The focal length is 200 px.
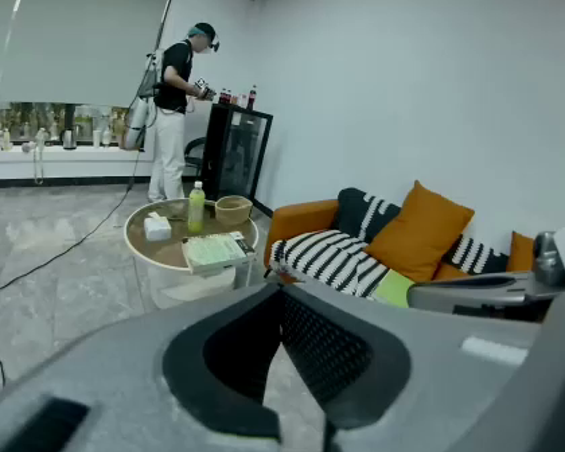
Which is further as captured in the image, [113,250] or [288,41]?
[288,41]

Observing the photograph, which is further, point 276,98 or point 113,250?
point 276,98

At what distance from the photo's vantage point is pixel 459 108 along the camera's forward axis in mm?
825

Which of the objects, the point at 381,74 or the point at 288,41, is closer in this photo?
the point at 381,74

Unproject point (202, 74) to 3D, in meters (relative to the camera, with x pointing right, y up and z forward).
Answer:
(-0.943, 1.712, 1.837)

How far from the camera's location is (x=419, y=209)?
989 mm

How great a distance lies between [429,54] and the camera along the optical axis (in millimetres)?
824

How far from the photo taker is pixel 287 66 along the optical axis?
1.633 metres

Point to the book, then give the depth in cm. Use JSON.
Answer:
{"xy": [213, 252], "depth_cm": 72.2}

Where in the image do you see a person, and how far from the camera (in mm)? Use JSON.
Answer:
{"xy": [174, 109], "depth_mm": 1239}

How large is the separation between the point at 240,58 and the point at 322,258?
8.305 ft

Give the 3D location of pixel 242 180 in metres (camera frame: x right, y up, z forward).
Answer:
(-0.370, 0.412, 1.827)

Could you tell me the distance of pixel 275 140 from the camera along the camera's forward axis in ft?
6.374

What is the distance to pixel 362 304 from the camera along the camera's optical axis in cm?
8.8

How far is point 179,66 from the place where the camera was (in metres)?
1.068

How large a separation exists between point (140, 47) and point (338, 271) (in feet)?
9.383

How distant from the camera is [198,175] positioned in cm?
215.8

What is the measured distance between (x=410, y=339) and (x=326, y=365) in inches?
1.46

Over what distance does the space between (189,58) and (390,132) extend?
1.563m
